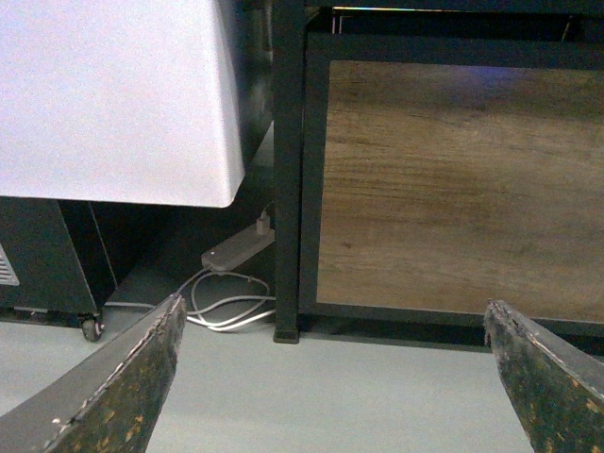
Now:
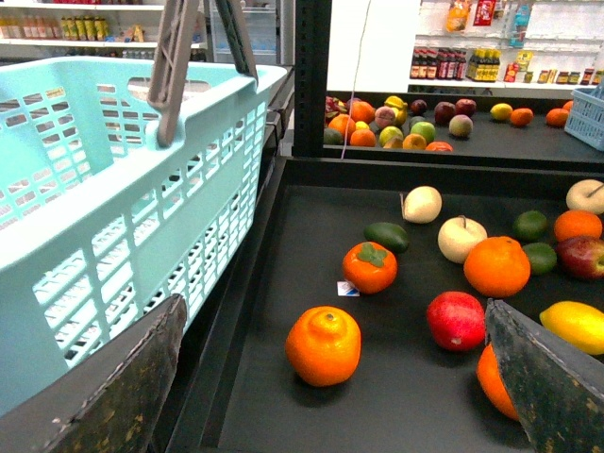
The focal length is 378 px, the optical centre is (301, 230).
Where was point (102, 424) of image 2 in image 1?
on the gripper
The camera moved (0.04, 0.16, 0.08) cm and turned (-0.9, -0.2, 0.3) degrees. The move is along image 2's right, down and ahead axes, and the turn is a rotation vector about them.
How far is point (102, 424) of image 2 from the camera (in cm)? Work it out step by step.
In image 1: it moves with the camera, so can't triangulate
Estimated depth ≈ 6.5 cm
